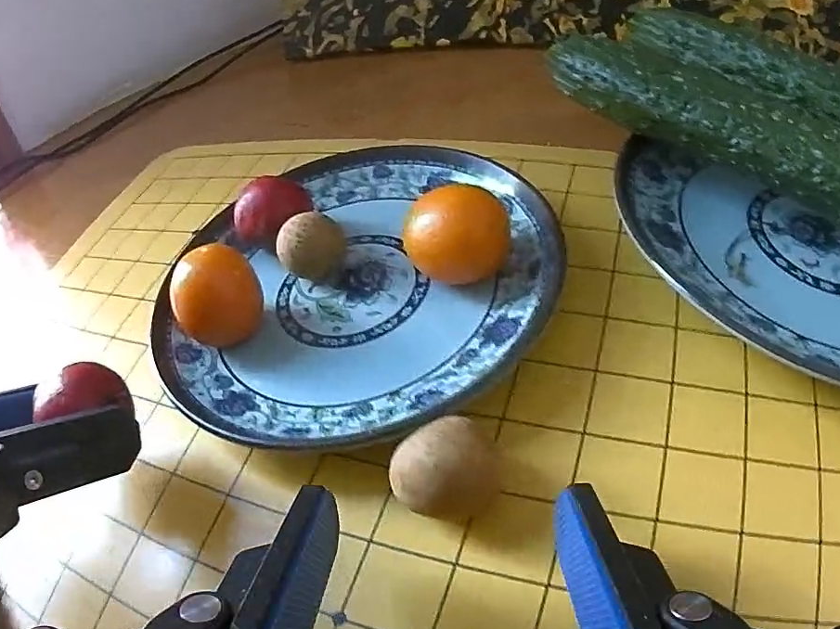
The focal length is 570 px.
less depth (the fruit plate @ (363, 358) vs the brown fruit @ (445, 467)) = the brown fruit
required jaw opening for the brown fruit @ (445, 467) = 2.6 cm
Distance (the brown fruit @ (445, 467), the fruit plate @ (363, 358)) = 6.1 cm
